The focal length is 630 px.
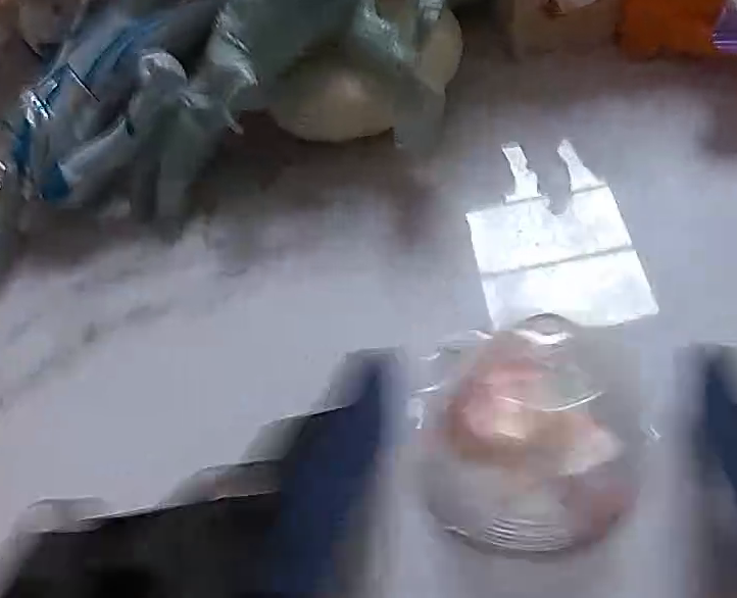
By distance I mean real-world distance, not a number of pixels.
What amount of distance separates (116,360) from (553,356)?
102mm

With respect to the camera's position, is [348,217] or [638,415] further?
[348,217]

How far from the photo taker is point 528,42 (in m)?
0.172

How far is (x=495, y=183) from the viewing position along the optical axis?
150mm

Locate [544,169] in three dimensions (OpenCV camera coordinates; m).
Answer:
(0.043, -0.032, 0.150)

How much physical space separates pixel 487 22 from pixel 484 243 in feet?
0.279

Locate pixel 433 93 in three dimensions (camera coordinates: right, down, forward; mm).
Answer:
(15, -50, 148)

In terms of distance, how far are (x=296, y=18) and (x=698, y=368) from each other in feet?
0.388

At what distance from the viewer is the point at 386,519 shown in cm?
11.6

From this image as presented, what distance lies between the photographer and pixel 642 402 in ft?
0.383

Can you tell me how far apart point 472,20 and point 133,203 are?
118 millimetres

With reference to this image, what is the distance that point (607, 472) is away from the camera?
11.2 cm

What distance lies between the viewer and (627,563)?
102mm

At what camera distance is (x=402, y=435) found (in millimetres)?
124

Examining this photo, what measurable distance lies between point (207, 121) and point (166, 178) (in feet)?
0.070

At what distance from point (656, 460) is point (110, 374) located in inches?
4.82

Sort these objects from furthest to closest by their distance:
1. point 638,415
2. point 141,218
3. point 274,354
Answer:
point 141,218 → point 274,354 → point 638,415

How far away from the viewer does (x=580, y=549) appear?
0.106m

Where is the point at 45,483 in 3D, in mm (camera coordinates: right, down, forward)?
(-80, 45, 132)

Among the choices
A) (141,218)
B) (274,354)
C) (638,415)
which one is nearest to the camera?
(638,415)

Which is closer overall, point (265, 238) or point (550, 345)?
point (550, 345)

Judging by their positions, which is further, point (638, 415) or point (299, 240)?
point (299, 240)

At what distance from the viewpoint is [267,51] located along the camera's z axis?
0.138m
